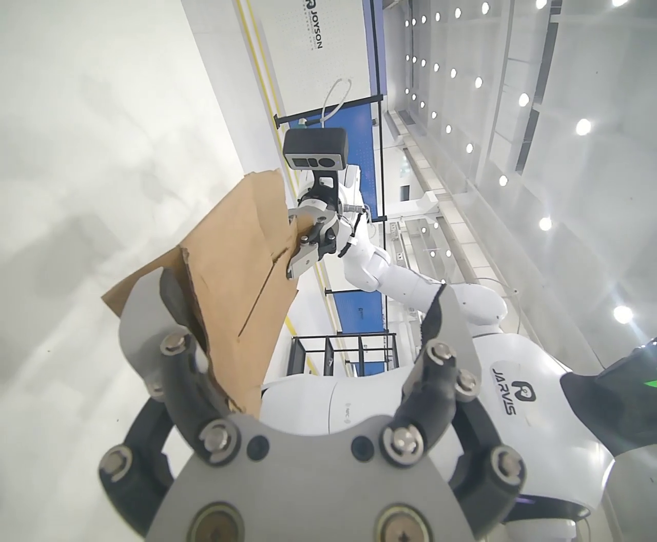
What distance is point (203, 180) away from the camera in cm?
46.9

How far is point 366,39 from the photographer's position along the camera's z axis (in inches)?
84.86

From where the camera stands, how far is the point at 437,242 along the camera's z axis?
5970mm

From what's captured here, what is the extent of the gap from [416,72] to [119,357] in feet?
27.105

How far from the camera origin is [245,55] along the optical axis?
2.106 m

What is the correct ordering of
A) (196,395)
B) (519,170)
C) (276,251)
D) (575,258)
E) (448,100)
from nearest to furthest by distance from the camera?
(196,395)
(276,251)
(575,258)
(519,170)
(448,100)

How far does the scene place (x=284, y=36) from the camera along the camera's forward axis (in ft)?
7.246

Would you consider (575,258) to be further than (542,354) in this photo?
Yes

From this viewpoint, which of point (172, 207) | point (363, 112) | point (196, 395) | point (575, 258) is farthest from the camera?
point (575, 258)

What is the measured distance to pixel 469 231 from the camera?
5.370 meters

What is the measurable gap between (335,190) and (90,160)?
294 millimetres

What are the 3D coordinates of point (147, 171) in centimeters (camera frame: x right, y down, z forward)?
(-23.8, -14.9, 34.0)

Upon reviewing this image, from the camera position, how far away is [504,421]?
33.5 centimetres

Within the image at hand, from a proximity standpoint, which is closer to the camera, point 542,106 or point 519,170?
point 542,106

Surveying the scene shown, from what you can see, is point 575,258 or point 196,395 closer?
point 196,395

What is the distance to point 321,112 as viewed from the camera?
2.648 meters

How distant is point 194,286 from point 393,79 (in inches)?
322.73

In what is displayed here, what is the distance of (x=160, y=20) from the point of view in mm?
362

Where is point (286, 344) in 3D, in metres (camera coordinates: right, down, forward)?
(-0.286, 0.711, 2.526)

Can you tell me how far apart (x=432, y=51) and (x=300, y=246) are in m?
7.916

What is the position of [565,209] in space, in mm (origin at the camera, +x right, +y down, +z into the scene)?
(3611, -952, 3276)

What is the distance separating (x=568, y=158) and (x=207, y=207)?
15.697ft

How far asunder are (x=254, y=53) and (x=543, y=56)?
4.096 meters
